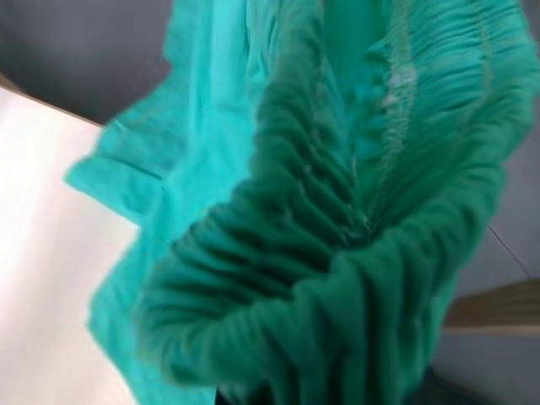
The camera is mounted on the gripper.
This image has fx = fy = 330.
Operator: Say which is more distant from the camera: the bunched elastic near (x=337, y=236) or the surface at (x=45, y=245).
Robot: surface at (x=45, y=245)
Operator: Quick one: depth of the surface at (x=224, y=219), in mm? A rough figure will do. Number only.
Robot: 81
Operator: Estimate the true distance between the bunched elastic near (x=337, y=236) and the surface at (x=310, y=313). (in mm) A rough figure will do. Number only.
Robot: 27
